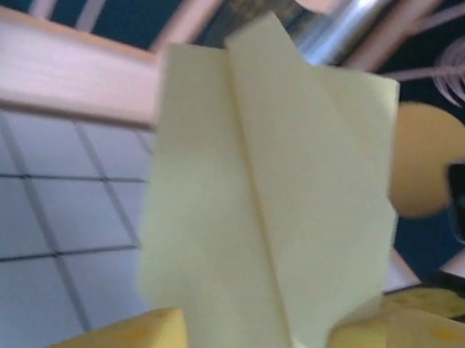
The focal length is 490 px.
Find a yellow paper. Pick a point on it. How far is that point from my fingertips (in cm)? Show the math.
Where the fingertips would meet: at (285, 332), depth ~ 9.4 cm
Yellow paper: at (271, 220), depth ~ 18.8 cm
Ahead = object depth - fingertip depth = 18.8 - 9.4 = 9.4 cm
Right of the fingertips ~ -0.4 cm
Down from the fingertips ~ -0.9 cm
Distance = sqrt(ahead**2 + right**2 + down**2) = sqrt(9.4**2 + (-0.4)**2 + (-0.9)**2) = 9.5 cm
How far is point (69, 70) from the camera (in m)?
0.603
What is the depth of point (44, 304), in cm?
42.1
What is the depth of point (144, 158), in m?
0.683
